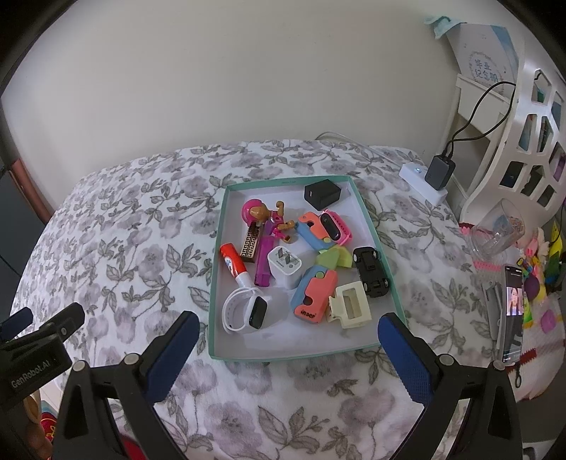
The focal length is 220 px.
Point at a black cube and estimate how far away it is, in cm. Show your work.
Pixel: (321, 194)
Endpoints: (315, 182), (329, 205)
Size in the image = sqrt((329 - 315)^2 + (205 - 182)^2) = 27 px
Actual size: about 4.7 cm
Distance = focal length * actual size / size in the image = 220 * 4.7 / 27 = 38.3 cm
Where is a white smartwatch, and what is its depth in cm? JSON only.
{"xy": [254, 299], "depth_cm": 24.6}
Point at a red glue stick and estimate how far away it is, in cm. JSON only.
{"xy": [229, 253], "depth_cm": 29.5}
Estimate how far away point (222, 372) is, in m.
0.229
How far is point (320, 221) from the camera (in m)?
0.327
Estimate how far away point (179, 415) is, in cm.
18.9
